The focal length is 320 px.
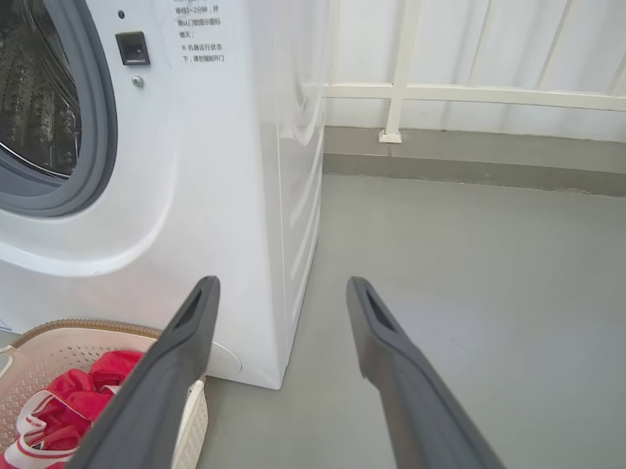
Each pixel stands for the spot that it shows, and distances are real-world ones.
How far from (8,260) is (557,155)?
1.41m

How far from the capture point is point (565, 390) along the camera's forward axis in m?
0.53

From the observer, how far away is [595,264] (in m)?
0.79

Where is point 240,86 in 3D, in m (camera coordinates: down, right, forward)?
(-0.102, -0.050, 0.223)

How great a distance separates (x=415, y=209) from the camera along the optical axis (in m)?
0.97

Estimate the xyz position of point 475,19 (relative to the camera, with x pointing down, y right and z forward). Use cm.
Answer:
(-63.8, 47.9, 104.7)

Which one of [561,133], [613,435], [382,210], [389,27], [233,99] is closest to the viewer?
[233,99]

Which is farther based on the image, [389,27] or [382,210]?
[389,27]

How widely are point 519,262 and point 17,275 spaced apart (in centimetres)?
97.4

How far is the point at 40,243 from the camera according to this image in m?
0.38

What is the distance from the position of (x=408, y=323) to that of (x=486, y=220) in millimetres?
456

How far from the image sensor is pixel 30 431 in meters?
0.29

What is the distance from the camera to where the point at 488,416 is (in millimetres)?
492

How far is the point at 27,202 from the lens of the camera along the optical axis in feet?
1.12

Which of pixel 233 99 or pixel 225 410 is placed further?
pixel 225 410

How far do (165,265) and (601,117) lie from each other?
148.5 cm

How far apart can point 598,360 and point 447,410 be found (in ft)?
2.35

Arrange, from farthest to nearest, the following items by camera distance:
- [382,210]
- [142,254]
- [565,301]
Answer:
[382,210] > [565,301] > [142,254]

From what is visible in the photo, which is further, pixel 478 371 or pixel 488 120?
pixel 488 120

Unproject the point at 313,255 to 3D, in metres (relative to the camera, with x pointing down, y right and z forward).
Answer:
(0.052, -0.001, 0.782)

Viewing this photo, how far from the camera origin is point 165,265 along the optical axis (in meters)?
0.34

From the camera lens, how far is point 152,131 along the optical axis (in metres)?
0.27

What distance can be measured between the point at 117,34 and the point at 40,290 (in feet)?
1.27
